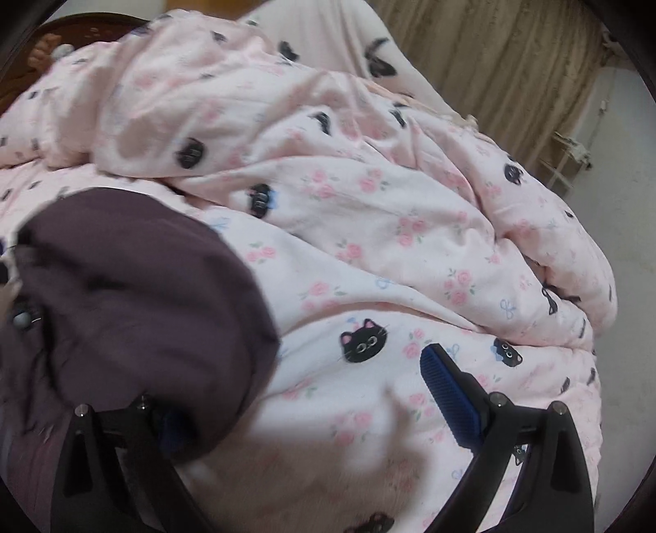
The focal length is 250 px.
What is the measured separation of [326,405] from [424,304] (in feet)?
0.317

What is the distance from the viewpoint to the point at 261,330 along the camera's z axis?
0.137 metres

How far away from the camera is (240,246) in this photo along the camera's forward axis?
182 millimetres

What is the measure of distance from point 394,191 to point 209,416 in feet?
0.634

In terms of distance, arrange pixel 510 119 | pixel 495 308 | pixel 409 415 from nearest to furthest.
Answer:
pixel 409 415
pixel 495 308
pixel 510 119

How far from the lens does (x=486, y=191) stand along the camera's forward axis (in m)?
0.232

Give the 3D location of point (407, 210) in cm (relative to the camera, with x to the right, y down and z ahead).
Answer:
(6.7, -5.1, 18.3)

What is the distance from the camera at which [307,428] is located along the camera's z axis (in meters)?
0.126

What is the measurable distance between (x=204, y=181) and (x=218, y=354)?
0.169 m

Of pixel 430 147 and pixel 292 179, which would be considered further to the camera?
pixel 430 147

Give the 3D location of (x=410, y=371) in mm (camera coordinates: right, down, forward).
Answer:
(59, 63, 153)

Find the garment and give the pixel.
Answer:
(135, 287)

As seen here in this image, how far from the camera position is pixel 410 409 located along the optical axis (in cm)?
14.0

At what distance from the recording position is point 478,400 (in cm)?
6.7

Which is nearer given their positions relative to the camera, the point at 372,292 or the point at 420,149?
the point at 372,292

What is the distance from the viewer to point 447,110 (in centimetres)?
42.3

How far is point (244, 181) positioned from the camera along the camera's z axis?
0.209 meters

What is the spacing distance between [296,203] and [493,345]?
0.664 ft
